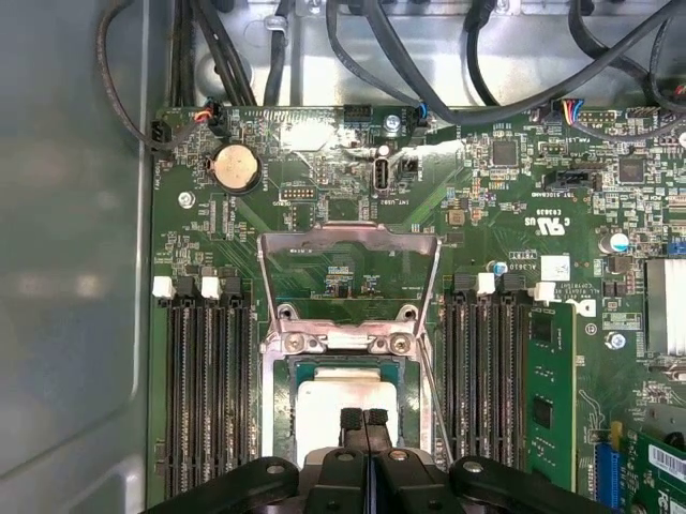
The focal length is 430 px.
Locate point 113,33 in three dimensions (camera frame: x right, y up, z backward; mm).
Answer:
(-89, 90, -165)

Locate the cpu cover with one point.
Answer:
[349, 244]

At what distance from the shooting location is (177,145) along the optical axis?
181 millimetres

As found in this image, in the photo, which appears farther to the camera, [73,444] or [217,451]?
[217,451]

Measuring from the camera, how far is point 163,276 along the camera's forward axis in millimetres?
177

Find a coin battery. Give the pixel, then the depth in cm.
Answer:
(236,166), 19.0 cm

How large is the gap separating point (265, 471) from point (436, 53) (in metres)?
0.200

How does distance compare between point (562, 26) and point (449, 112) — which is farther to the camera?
point (562, 26)

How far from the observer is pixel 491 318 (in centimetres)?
18.8

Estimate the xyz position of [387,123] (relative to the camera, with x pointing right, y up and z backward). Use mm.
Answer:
(21, 63, -194)

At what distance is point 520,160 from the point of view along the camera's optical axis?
194 mm

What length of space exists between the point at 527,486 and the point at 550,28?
0.213 meters

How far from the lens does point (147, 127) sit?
0.630 feet

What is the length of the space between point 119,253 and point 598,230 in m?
0.209

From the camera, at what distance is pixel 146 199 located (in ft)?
0.632

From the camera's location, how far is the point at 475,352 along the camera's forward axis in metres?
0.188

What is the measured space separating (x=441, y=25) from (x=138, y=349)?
0.211 metres

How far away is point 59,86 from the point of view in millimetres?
134

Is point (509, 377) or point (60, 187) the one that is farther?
point (509, 377)
